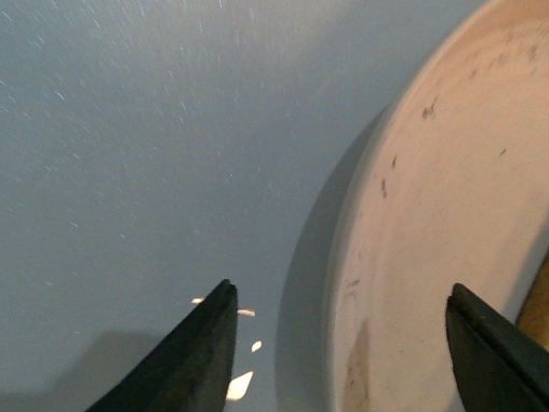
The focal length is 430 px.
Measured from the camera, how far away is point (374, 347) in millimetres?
136

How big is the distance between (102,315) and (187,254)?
0.027 m

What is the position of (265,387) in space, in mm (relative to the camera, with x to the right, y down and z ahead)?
(-3, 55, 131)

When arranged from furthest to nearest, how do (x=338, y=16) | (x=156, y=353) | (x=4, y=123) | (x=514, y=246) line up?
(x=514, y=246)
(x=338, y=16)
(x=4, y=123)
(x=156, y=353)

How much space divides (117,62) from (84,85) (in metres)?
0.010

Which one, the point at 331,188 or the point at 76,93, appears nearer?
the point at 76,93

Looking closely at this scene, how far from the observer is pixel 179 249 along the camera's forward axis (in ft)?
0.399

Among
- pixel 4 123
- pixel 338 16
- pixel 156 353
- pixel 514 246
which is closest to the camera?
pixel 156 353

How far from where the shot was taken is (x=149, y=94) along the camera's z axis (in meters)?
0.116

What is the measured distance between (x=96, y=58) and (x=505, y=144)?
133mm

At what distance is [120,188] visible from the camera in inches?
4.55

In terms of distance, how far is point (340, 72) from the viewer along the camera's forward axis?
0.429ft

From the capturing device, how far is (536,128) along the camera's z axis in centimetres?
15.3

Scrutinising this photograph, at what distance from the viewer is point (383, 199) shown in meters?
0.133

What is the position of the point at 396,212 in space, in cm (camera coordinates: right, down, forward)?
(3.9, 0.2, 13.5)

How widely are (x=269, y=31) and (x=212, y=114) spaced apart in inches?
1.14

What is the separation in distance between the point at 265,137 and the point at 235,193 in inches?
0.72

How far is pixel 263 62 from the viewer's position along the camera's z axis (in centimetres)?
12.4

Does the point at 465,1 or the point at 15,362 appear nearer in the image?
the point at 15,362

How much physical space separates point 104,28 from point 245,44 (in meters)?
0.037

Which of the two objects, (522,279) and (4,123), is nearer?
(4,123)

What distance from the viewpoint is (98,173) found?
114 mm

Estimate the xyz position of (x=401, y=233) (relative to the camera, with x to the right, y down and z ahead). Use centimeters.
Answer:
(4.1, 0.9, 13.7)
